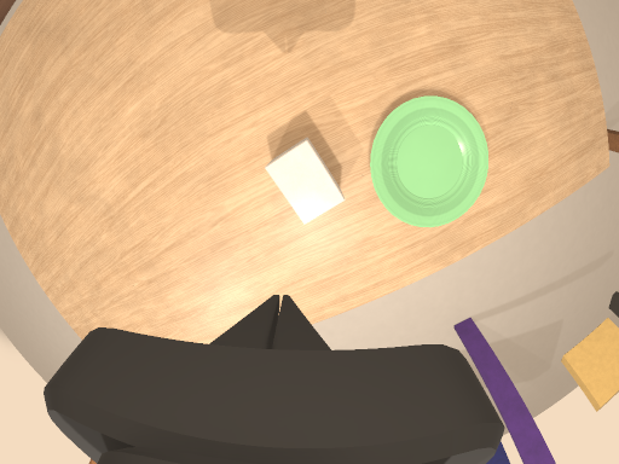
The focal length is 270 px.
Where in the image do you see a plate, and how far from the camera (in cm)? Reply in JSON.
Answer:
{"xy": [429, 161], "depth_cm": 32.1}

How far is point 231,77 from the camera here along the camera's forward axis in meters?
0.284

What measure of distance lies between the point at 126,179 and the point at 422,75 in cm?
43.4

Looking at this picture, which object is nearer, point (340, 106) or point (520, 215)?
point (340, 106)

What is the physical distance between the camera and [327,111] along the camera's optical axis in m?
0.303

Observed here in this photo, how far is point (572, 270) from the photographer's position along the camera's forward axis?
125.4 centimetres

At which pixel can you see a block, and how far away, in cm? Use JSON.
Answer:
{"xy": [305, 180], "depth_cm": 28.0}

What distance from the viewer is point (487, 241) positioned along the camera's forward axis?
0.371 m

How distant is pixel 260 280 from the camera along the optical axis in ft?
1.300

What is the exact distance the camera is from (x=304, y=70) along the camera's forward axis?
0.928ft

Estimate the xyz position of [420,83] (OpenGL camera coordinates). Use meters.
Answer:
(0.139, 0.186, -0.285)

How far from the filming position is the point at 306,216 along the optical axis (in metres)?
0.296

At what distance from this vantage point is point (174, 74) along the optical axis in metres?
0.278

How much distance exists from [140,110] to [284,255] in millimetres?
293

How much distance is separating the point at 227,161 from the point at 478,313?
1618mm

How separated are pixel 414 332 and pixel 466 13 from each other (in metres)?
1.491

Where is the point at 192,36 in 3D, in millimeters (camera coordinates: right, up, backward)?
(-149, 249, -259)

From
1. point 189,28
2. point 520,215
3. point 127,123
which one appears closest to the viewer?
point 189,28

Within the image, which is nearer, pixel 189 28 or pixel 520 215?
pixel 189 28
